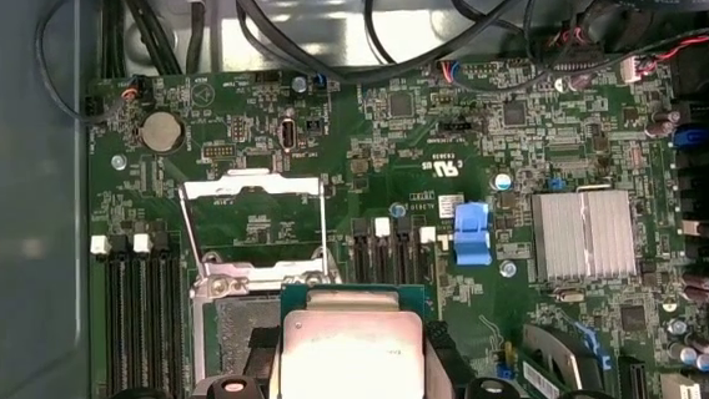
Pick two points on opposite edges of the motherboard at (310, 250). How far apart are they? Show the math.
Physical size ≈ 29.1 cm
Edges: (91, 250), (683, 250)
Size in pixels = 683 − 91 = 592 px
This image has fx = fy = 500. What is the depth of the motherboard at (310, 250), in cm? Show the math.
Depth = focal length × physical size ÷ size in pixels = 500 × 29.1 ÷ 592 = 24.6 cm
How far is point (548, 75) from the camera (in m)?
0.252
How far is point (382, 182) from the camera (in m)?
0.252
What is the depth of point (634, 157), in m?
0.252
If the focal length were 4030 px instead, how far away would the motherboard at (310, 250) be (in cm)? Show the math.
Depth = focal length × physical size ÷ size in pixels = 4030 × 29.1 ÷ 592 = 198.1 cm
